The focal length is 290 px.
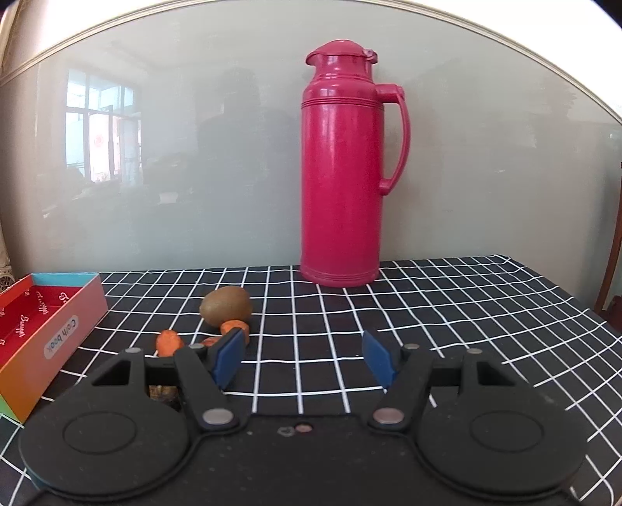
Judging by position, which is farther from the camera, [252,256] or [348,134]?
[252,256]

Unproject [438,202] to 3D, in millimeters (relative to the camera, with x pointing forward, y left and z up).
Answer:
(538, -274, 127)

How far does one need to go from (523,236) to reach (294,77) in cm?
65.0

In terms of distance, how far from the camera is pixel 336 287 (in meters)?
0.441

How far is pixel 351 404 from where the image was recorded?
22.6 centimetres

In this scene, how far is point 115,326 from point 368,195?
0.402 m

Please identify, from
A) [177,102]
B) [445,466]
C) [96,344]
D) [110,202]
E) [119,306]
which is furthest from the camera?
[110,202]

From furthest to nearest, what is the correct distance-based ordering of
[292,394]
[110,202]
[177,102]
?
[110,202] → [177,102] → [292,394]

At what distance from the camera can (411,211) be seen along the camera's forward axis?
540 mm

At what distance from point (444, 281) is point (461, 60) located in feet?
1.556

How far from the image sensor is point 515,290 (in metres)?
0.406

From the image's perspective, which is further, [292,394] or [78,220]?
[78,220]

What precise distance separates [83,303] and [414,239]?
586 mm

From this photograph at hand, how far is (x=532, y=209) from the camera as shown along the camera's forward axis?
1.831 ft

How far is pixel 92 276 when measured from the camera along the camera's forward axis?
332 millimetres

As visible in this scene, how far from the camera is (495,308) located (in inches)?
14.18

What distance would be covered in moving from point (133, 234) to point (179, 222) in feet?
0.359

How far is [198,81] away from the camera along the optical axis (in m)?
0.426

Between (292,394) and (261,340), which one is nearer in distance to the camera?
(292,394)

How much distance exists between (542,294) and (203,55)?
75.2 centimetres

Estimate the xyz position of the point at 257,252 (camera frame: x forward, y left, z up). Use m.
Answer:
(0.543, 0.088, 0.024)

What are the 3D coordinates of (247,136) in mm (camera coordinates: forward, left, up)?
(471, 101, 229)

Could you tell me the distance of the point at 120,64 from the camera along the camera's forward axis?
1.264 ft
